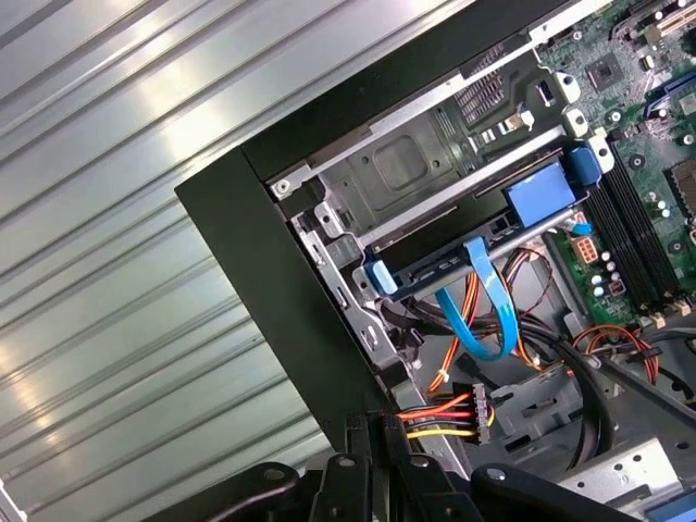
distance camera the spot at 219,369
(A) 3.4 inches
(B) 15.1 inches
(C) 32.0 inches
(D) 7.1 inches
(B)
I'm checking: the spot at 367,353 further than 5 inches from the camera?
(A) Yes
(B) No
(A)
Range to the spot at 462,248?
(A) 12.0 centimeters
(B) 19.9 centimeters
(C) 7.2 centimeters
(B)
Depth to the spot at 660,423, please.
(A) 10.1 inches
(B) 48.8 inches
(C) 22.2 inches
(A)
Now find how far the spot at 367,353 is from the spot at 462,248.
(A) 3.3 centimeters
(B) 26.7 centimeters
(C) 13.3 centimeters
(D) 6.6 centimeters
(D)
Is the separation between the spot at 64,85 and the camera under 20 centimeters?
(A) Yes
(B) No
(B)
